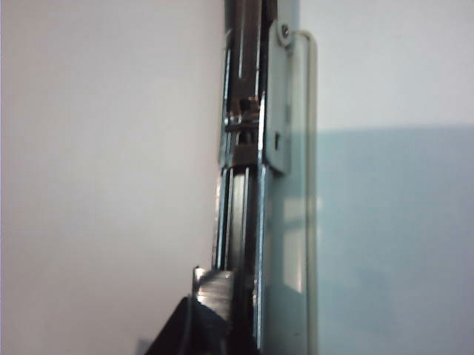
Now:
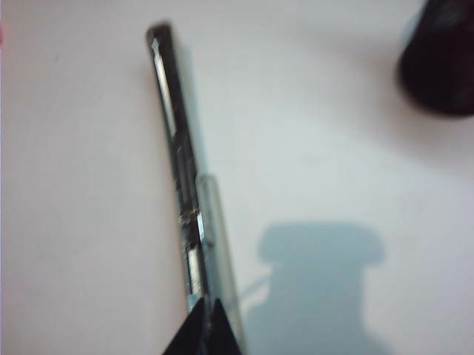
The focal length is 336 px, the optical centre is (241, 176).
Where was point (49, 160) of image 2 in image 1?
[21, 63]
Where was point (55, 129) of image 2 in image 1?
[23, 15]
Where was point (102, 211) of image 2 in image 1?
[99, 129]
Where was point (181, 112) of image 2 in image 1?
out of view
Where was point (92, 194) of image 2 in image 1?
[81, 103]
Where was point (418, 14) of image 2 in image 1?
out of view
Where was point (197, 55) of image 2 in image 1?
out of view
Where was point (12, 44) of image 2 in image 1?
out of view
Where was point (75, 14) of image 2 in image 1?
out of view
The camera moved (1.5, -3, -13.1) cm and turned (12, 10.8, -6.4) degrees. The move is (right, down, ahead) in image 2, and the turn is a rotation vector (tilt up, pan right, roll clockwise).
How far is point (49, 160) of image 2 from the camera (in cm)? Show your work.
In image 1: (21, 63)
Lens distortion: small
Without the rotation = (21, 63) rotated by (-12, -10.8, 6.4) degrees = (-54, 97)
Shift in x = -54 - 49 = -103 px
Pixels from centre = -54 - 241 = -295 px
Depth = (focal length · move right - pixels from centre · move ahead) / shift = (336 · 1.5 - (-295) · (-13.1)) / (-103) = (504 - 3864.5) / (-103) = -3360.5 / (-103) = 32.6 cm
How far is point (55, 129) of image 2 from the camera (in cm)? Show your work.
In image 1: (23, 15)
Lens distortion: small
Without the rotation = (23, 15) rotated by (-12, -10.8, 6.4) degrees = (-37, 51)
Shift in x = -37 - 55 = -92 px
Pixels from centre = -37 - 241 = -278 px
Depth = (focal length · move right - pixels from centre · move ahead) / shift = (336 · 1.5 - (-278) · (-13.1)) / (-92) = (504 - 3641.8) / (-92) = -3137.8 / (-92) = 34.1 cm
